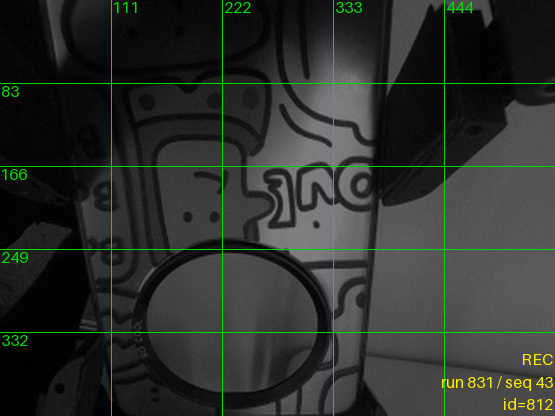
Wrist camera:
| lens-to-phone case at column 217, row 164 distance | 8.4 centimetres |
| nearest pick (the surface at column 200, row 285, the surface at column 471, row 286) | the surface at column 200, row 285 |
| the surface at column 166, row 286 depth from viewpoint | 9.7 centimetres |
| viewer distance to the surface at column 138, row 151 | 8.4 centimetres |
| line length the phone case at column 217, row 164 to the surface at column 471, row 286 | 22.0 centimetres |
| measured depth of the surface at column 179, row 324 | 10.1 centimetres |
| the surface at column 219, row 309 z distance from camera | 9.9 centimetres |
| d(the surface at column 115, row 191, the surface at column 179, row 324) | 4.0 centimetres |
